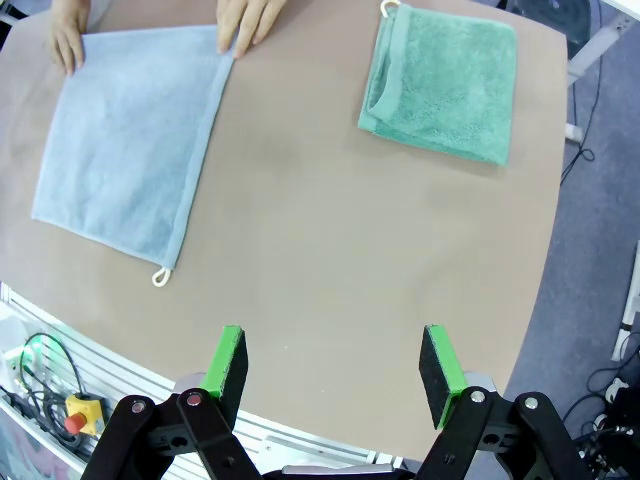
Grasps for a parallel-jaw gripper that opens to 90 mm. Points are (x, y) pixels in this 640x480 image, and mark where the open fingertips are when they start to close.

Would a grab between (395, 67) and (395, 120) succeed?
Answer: No

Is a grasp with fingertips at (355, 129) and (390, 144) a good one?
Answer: No

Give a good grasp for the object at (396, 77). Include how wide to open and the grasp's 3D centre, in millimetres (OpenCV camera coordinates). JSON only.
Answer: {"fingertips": [[366, 91], [423, 108]], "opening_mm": 67, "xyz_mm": [80, -162, 368]}

